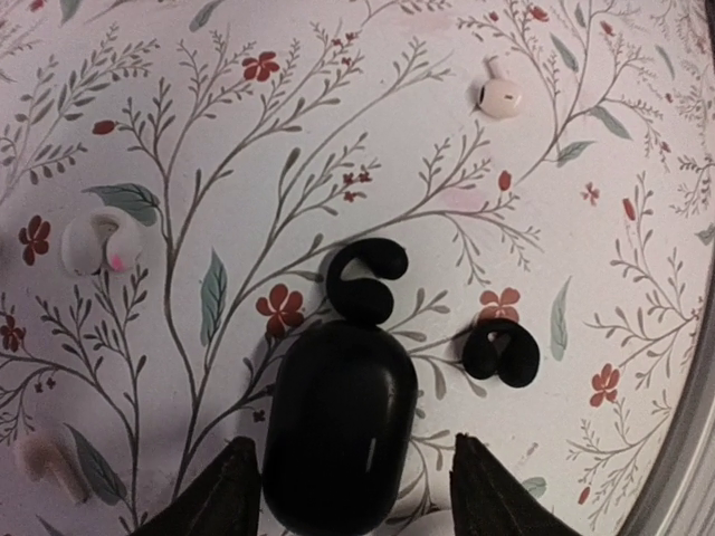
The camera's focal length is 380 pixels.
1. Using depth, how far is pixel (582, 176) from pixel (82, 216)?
19 cm
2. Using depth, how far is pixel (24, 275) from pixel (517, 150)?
19 cm
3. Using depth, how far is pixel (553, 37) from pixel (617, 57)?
5 cm
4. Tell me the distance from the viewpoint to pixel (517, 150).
14 cm
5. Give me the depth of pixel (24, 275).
10 cm
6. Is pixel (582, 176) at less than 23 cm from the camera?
yes
